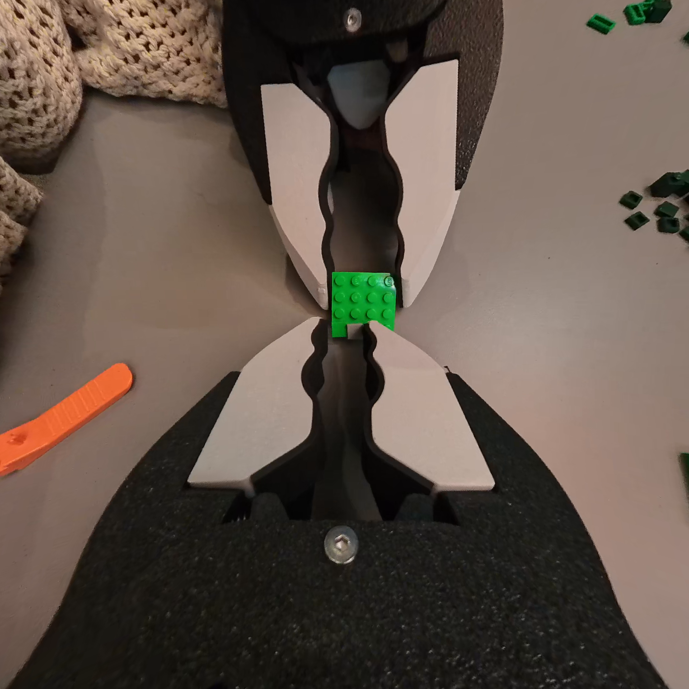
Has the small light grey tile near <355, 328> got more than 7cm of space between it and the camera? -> yep
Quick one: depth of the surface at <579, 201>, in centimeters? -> 16.8cm
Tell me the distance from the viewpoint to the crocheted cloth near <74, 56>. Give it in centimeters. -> 19.2cm
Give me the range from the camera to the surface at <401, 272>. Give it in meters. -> 0.131m
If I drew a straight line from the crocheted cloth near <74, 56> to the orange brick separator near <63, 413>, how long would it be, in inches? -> 9.2in
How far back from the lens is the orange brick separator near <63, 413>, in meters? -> 0.143m
